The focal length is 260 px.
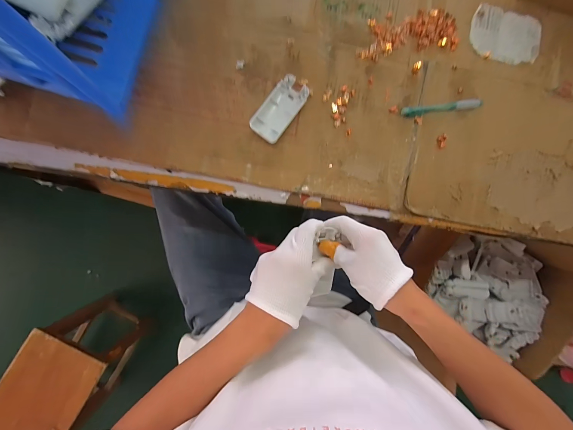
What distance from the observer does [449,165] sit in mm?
404

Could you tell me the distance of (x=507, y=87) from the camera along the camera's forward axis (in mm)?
408

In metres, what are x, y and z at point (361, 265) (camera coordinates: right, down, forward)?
(0.086, 0.058, 0.299)

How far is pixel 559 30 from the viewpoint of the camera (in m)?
0.407

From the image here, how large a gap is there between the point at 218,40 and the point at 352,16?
0.669ft

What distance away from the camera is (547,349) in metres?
0.584

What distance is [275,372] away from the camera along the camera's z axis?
0.280 metres

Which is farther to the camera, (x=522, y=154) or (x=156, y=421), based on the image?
(x=522, y=154)

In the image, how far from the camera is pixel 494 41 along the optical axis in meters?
0.408

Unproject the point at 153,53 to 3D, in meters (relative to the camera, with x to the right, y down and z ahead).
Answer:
(-0.185, -0.225, 0.362)

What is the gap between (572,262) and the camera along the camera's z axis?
1.859ft

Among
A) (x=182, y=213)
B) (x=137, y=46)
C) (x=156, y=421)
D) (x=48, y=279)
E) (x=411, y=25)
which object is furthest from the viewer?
(x=48, y=279)

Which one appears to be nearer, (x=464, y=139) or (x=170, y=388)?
(x=170, y=388)

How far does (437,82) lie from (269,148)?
28.1cm

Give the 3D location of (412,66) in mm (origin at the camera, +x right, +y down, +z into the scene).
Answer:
(192, -225, 396)

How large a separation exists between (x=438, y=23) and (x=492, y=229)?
330mm

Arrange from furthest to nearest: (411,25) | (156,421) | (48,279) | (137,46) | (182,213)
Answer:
(48,279)
(182,213)
(411,25)
(137,46)
(156,421)

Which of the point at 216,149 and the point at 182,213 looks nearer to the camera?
the point at 216,149

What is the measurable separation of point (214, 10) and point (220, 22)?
0.018m

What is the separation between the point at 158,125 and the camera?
0.365 metres

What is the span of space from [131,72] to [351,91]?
12.14 inches

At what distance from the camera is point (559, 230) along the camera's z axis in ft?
1.358

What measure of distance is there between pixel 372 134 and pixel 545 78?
295mm
